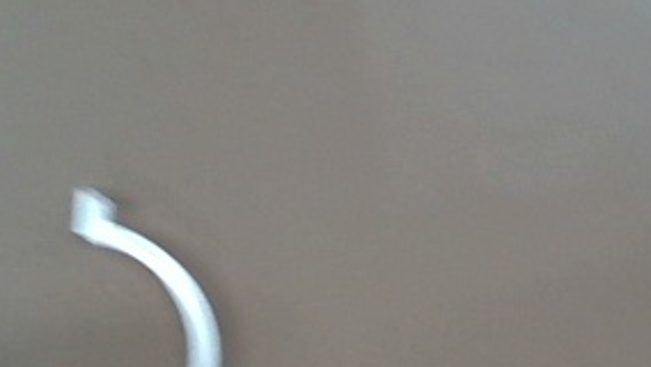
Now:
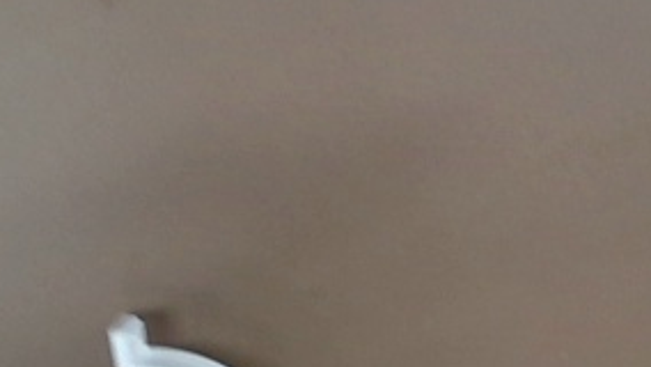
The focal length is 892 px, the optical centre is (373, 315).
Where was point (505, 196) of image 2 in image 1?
[417, 161]
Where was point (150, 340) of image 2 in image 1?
[112, 217]
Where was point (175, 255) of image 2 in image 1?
[149, 150]
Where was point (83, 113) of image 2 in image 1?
[108, 18]
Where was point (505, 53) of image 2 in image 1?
[439, 54]
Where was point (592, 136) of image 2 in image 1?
[489, 131]
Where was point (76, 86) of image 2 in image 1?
out of view
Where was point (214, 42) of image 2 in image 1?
out of view
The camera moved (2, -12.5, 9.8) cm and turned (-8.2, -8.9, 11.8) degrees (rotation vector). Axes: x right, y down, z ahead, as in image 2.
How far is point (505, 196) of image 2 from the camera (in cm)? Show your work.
In image 1: (417, 161)
Lens distortion: small
With the camera's turn undone = (417, 161) rotated by (8.2, 8.9, -11.8) degrees = (513, 1)
Parallax in y = 1 − 196 = -195 px
Pixels from centre = 1 − 315 = -314 px
Depth = (focal length × move down − pixels from centre × move ahead) / parallax = (892 × (-12.5) − (-314) × 9.8) / (-195) = (-11150 − (-3077.2)) / (-195) = -8072.8 / (-195) = 41.4 cm
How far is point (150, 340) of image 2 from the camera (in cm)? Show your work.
In image 1: (112, 217)
Lens distortion: small
With the camera's turn undone = (112, 217) rotated by (8.2, 8.9, -11.8) degrees = (225, 133)
Parallax in y = 133 − 340 = -207 px
Pixels from centre = 133 − 315 = -182 px
Depth = (focal length × move down − pixels from centre × move ahead) / parallax = (892 × (-12.5) − (-182) × 9.8) / (-207) = (-11150 − (-1783.6)) / (-207) = -9366.4 / (-207) = 45.2 cm
